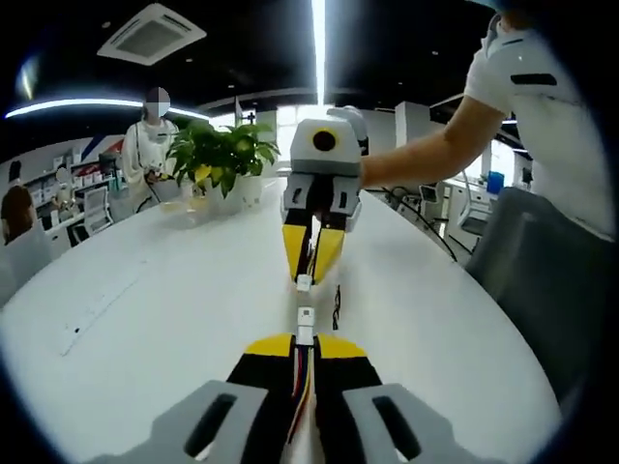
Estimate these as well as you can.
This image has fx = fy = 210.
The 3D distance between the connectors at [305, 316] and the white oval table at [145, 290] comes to 0.273 meters.
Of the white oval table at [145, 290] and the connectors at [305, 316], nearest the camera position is the connectors.
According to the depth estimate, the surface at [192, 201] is 0.525 meters from the camera.
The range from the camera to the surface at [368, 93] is 3.884 meters.
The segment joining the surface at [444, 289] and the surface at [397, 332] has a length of 0.118 meters.
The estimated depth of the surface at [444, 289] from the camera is 0.236 meters.
